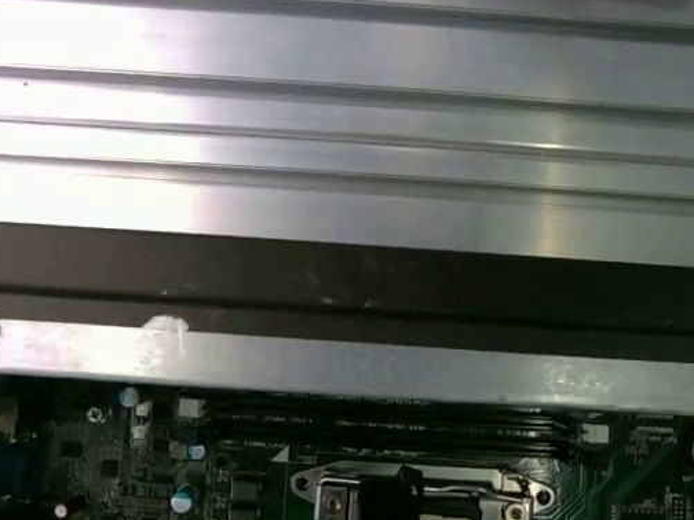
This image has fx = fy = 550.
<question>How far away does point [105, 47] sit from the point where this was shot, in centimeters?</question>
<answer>24.5 centimeters.</answer>
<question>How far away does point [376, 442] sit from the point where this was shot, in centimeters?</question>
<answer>21.0 centimeters.</answer>
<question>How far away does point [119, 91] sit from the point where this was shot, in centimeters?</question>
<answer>24.4 centimeters.</answer>
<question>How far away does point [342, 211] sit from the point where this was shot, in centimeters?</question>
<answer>24.4 centimeters.</answer>
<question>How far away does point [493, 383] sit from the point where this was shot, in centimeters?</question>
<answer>6.6 centimeters.</answer>
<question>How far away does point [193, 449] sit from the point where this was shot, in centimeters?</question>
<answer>20.6 centimeters.</answer>
